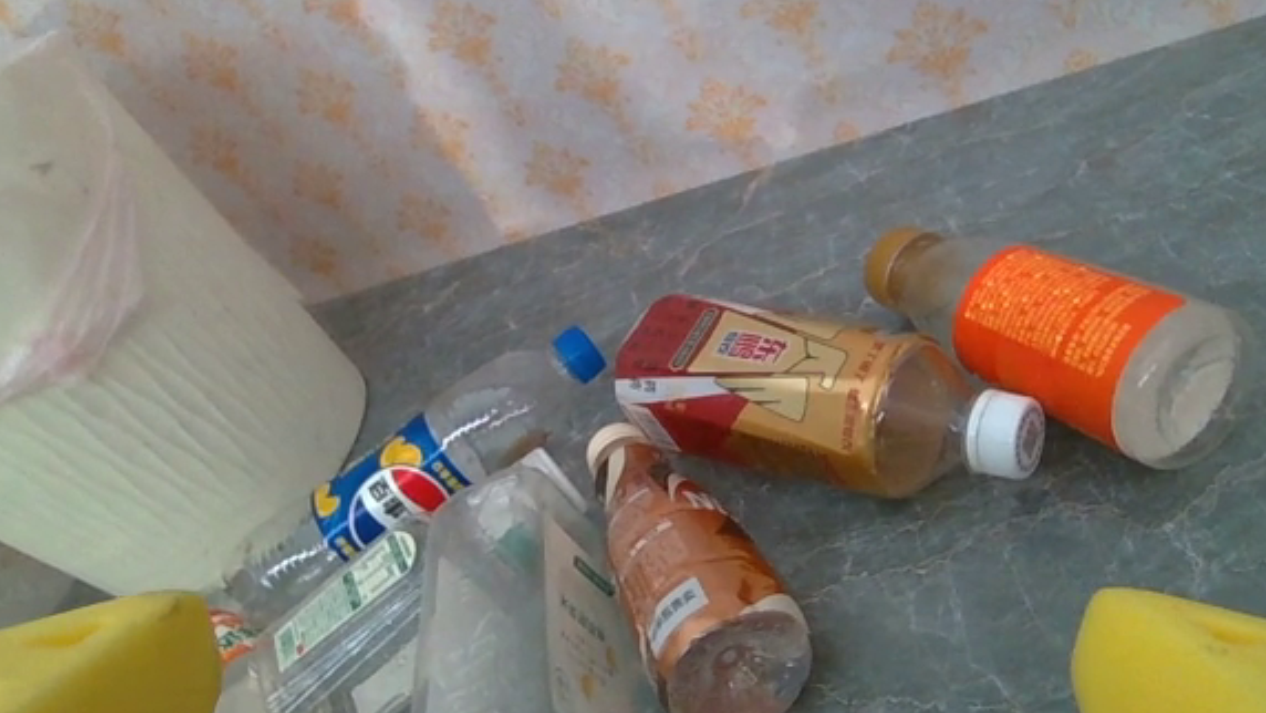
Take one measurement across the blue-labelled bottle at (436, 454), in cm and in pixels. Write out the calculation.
True span ~ 23.6 cm
Edge pixels: (226, 591), (597, 349)
Apparent span = sqrt((597 - 226)**2 + (591 - 349)**2) = 443 px
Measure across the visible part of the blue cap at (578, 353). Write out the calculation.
True span ~ 2.9 cm
Edge pixels: (564, 333), (594, 377)
Apparent span = sqrt((594 - 564)**2 + (377 - 333)**2) = 53 px
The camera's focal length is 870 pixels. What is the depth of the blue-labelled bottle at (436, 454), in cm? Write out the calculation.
Distance = focal length * true span / apparent span = 870 * 23.6 / 443 = 46.3 cm
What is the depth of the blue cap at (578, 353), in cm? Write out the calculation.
Distance = focal length * true span / apparent span = 870 * 2.9 / 53 = 47.6 cm
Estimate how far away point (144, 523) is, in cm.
50.7
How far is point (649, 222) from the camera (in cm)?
60.9
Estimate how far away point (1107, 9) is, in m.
0.479
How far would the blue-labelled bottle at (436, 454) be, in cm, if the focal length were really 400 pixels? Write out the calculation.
Distance = focal length * true span / apparent span = 400 * 23.6 / 443 = 21.3 cm
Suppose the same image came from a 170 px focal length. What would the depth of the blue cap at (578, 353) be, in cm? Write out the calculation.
Distance = focal length * true span / apparent span = 170 * 2.9 / 53 = 9.3 cm
